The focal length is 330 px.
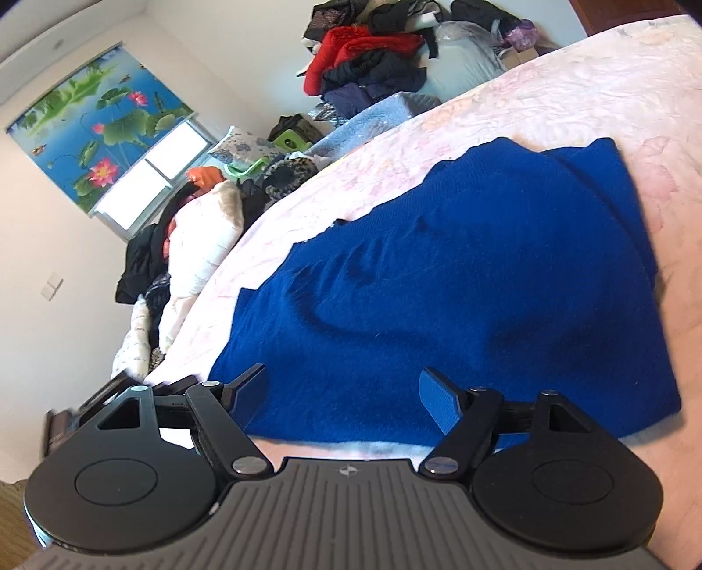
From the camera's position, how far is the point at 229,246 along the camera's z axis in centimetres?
82.5

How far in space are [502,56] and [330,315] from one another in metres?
1.868

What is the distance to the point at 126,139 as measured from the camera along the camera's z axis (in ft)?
6.240

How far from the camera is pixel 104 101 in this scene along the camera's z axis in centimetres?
172.0

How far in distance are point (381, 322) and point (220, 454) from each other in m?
0.198

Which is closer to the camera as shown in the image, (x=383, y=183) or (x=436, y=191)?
(x=436, y=191)

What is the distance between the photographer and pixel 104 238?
5.969 feet

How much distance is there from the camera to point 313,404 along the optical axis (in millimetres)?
248

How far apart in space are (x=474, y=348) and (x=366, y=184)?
363 mm

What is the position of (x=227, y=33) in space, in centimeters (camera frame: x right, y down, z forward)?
(-105.0, -225.5, 199.4)

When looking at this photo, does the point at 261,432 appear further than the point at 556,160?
Yes

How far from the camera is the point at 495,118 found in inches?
13.65

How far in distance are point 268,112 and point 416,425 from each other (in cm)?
317.5

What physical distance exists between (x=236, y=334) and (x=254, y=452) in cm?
38.3

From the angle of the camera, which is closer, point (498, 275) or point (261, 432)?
point (498, 275)

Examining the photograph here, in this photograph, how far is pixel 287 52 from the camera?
208.1 centimetres

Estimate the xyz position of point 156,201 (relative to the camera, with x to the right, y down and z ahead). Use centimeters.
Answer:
(-148.5, -72.2, 213.2)

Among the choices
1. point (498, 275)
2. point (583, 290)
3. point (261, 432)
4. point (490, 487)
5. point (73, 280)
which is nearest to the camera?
point (490, 487)

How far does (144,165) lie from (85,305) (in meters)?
1.153

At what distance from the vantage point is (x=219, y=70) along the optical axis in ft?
7.781

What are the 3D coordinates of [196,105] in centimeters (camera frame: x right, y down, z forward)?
(-134.9, -167.5, 230.6)

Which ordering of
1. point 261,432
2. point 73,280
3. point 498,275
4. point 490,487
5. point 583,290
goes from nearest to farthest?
point 490,487, point 583,290, point 498,275, point 261,432, point 73,280

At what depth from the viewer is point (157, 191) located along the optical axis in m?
2.132
